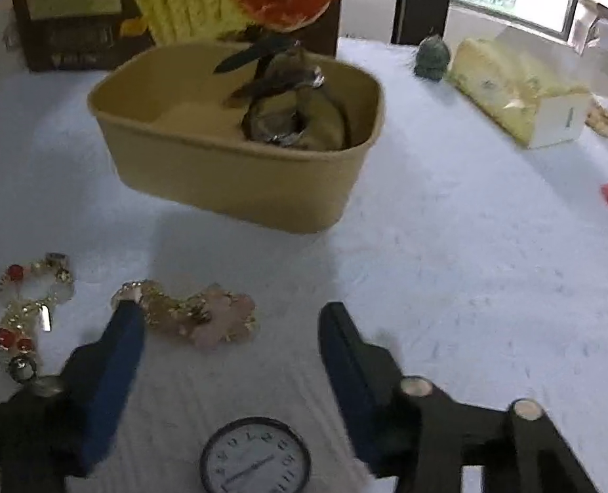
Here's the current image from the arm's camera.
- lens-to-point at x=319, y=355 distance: 0.169 m
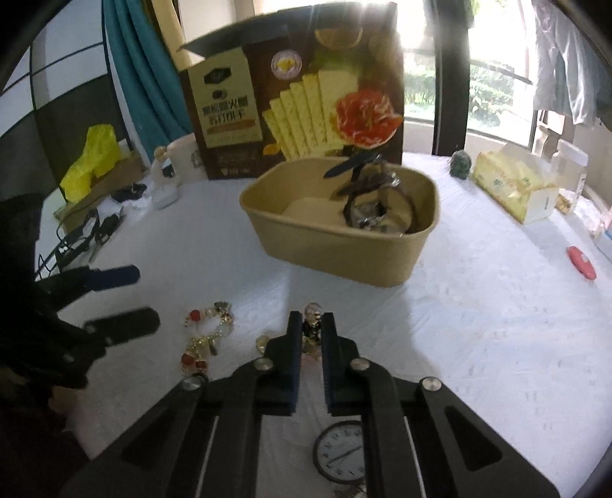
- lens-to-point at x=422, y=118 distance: 1.552 m
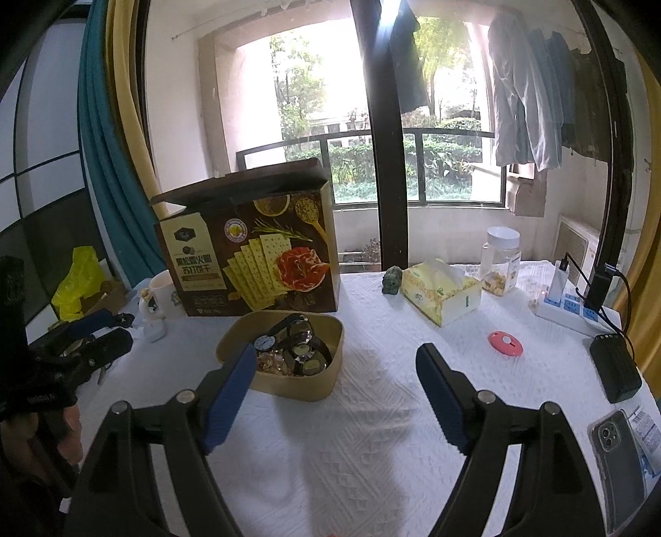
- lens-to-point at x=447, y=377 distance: 0.087 m
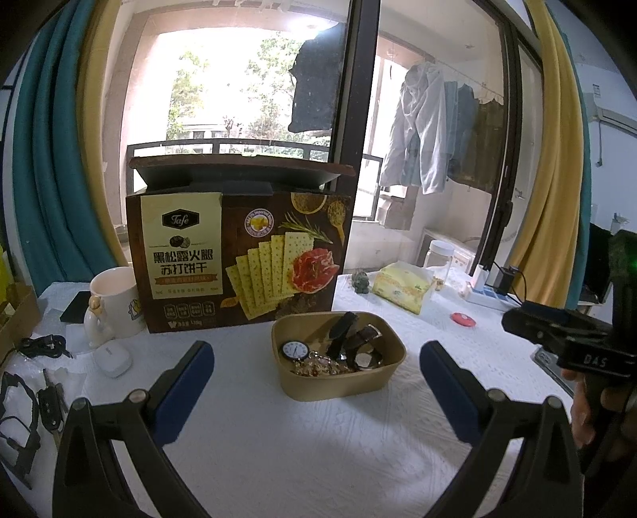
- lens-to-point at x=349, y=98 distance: 0.505 m
